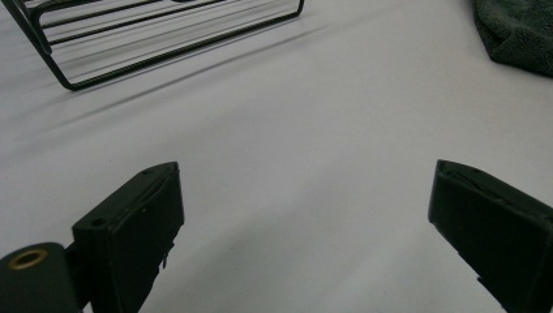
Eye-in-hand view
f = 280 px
depth to pixel x=164, y=213 = 3.1 in
pixel x=56, y=131 distance to camera = 6.4 in
depth of pixel x=410, y=76 = 8.9 in
pixel x=172, y=28 farther than pixel x=196, y=82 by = 1.4 in
shallower of pixel x=377, y=202 and pixel x=227, y=94 = pixel x=377, y=202
3D dist pixel x=164, y=213 to pixel x=56, y=131 = 5.2 in
3D dist pixel x=377, y=202 to pixel x=410, y=76 = 4.9 in
